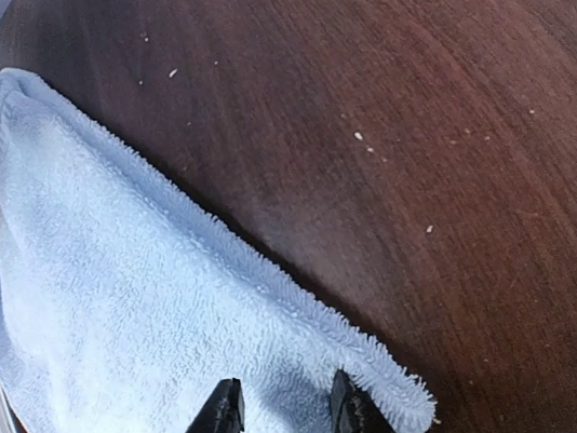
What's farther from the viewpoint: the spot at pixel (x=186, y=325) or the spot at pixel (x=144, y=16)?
spot at pixel (x=144, y=16)
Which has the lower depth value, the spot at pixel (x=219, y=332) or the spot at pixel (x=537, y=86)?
spot at pixel (x=537, y=86)
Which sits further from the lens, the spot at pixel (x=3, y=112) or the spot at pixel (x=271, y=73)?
spot at pixel (x=3, y=112)
